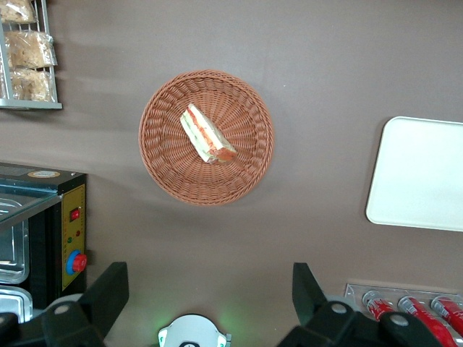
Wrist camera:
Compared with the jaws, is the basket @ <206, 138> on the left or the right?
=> left
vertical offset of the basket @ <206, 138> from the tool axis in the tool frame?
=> Up: 6.3 centimetres
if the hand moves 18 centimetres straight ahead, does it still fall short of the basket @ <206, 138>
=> Yes
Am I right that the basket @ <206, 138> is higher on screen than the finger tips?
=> Yes
